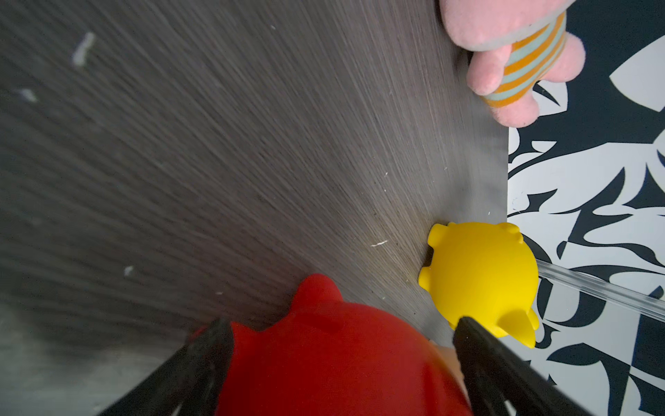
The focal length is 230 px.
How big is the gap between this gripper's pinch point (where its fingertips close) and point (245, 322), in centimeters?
5.7

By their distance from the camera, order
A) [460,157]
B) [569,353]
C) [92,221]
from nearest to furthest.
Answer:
[92,221] → [460,157] → [569,353]

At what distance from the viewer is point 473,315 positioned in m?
0.227

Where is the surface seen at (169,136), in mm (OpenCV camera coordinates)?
(-60, -21, 83)

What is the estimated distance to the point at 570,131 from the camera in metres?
0.404

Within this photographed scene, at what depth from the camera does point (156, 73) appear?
0.252 feet

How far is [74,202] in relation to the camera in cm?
7.0

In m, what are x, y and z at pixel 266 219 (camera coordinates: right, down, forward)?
(-0.036, 0.009, 0.118)

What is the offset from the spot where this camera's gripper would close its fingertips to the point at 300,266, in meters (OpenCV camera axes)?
(-0.023, -0.013, 0.045)

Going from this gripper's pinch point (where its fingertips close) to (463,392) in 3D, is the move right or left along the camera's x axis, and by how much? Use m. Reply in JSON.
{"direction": "right", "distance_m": 0.046}

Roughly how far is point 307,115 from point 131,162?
75mm

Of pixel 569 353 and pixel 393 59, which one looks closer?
pixel 393 59

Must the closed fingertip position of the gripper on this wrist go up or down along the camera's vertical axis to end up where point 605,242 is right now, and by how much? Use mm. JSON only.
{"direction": "down", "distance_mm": 43}

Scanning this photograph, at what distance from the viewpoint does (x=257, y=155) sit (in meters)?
0.107

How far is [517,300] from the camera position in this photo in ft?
0.703

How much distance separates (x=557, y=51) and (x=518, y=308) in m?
0.220

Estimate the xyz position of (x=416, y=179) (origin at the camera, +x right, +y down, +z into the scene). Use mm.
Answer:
(74, -18, 220)

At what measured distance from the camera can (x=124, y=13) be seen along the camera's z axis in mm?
69

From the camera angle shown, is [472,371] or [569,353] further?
[569,353]

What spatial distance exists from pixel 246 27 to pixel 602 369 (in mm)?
952

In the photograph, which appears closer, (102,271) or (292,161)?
(102,271)

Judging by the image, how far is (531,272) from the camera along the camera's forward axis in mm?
223

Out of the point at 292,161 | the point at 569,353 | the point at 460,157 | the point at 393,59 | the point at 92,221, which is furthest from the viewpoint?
the point at 569,353

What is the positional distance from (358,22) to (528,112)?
0.681 ft

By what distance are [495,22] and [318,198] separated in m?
0.161

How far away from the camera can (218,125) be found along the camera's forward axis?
0.093m

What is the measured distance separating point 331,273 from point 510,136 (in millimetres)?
498
